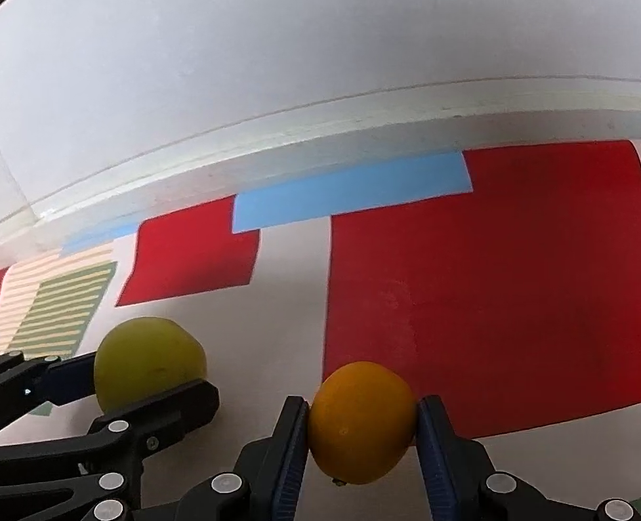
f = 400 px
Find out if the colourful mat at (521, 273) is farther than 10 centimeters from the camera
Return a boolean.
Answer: true
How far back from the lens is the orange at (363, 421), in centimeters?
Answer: roughly 9.9 centimeters
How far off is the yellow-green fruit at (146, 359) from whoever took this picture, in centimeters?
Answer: roughly 15.0 centimeters
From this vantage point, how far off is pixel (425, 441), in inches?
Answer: roughly 3.6 inches
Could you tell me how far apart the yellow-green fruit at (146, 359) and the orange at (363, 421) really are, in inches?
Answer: roughly 3.8 inches
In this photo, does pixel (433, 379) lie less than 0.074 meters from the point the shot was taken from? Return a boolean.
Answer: false
